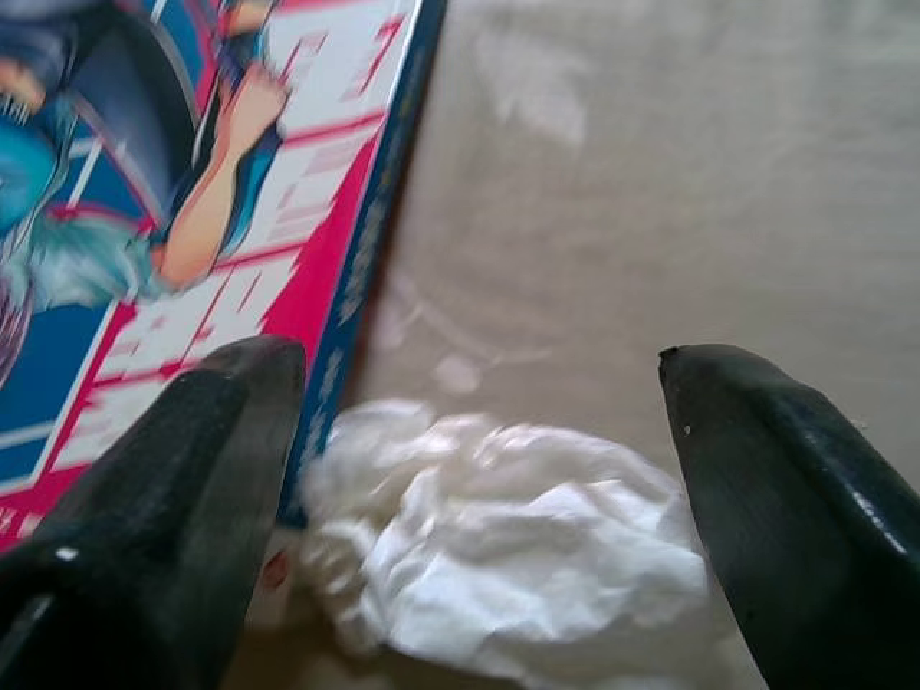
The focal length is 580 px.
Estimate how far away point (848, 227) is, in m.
0.150
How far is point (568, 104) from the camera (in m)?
0.156
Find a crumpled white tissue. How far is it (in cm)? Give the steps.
Location: (505, 554)
Endpoints: (309, 515), (710, 588)
Span in the image = sqrt((710 - 309)^2 + (588 - 515)^2) = 408 px
Real span: about 6.7 cm
Depth = focal length * real span / span in the image = 580 * 6.7 / 408 = 9.5 cm
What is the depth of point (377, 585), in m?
0.096
